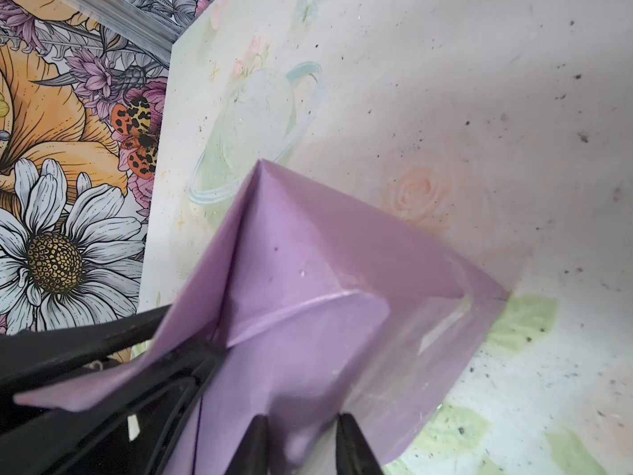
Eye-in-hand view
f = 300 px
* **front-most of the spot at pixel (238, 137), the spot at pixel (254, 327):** the spot at pixel (254, 327)
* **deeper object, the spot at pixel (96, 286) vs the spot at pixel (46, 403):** the spot at pixel (96, 286)
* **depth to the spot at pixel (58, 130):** 0.528 m
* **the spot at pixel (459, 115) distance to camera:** 0.204 m
